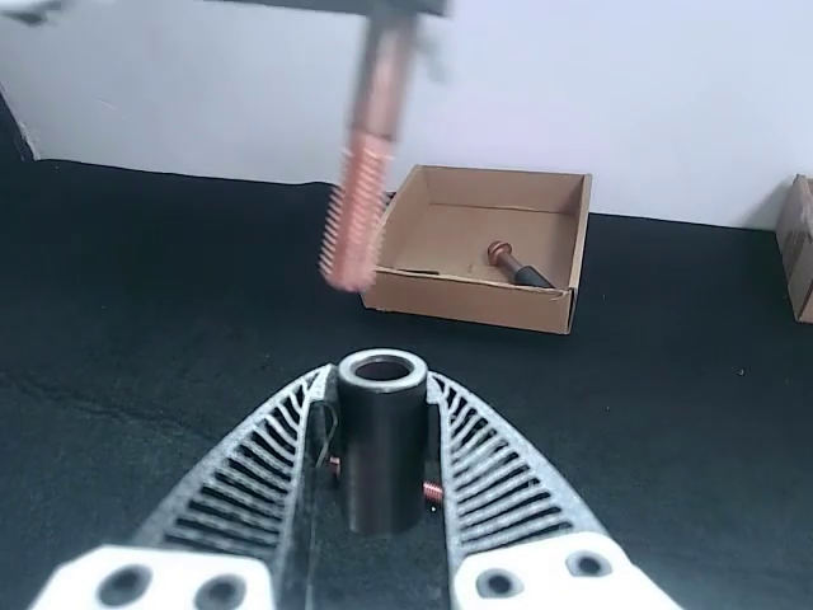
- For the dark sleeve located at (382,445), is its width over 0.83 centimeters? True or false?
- true
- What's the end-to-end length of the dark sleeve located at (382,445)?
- 4.2 centimeters
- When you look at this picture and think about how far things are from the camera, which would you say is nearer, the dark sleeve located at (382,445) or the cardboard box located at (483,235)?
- the dark sleeve
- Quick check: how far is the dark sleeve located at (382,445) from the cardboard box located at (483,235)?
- 39.7 centimeters
